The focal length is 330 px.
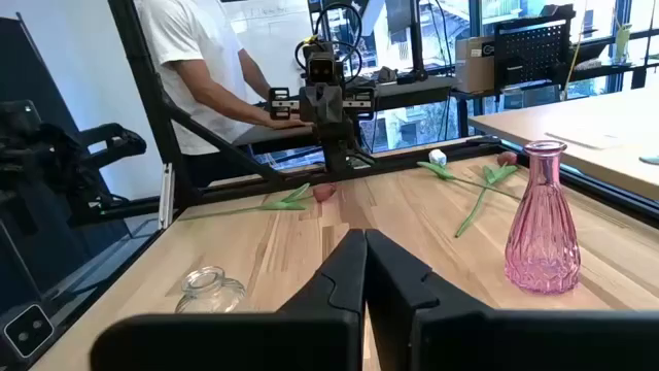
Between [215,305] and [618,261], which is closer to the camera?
[215,305]

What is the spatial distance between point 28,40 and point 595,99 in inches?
130.39

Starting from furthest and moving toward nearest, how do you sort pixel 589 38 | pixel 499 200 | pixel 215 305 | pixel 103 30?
pixel 103 30
pixel 589 38
pixel 499 200
pixel 215 305

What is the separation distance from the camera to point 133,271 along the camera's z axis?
523mm

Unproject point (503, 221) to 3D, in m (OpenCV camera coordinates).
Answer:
(0.243, 0.050, 0.481)

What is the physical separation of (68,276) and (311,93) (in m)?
2.774

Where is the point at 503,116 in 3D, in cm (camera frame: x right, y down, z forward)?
(57.4, -23.8, 113.8)

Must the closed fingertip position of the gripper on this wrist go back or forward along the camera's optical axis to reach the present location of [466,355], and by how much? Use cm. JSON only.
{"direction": "back", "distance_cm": 6.9}

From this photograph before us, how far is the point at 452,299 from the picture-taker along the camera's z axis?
0.205 feet

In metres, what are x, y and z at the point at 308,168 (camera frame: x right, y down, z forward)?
(-0.067, -0.046, 0.845)

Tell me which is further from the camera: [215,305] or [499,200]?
[499,200]

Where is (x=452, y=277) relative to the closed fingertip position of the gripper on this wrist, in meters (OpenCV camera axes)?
(0.124, 0.085, 0.272)

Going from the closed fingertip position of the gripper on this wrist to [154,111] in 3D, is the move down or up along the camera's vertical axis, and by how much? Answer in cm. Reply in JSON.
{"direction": "up", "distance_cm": 17.7}

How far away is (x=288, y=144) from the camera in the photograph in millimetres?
1126

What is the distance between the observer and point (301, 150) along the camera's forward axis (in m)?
1.132

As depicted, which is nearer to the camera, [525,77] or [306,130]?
[306,130]

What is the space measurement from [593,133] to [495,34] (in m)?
1.723

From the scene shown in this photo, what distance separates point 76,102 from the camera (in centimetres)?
267.4

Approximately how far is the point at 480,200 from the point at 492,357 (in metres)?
0.565

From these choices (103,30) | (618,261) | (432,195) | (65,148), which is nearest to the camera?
(618,261)

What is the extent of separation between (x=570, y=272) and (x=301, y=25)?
3264 mm

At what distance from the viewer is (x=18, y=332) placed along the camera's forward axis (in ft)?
1.151

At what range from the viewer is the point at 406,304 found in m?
0.063

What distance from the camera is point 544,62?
7.428 feet

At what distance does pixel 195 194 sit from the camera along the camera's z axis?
2.535 ft

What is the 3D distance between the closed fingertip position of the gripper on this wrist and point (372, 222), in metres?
0.444

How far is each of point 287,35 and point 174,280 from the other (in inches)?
120.31
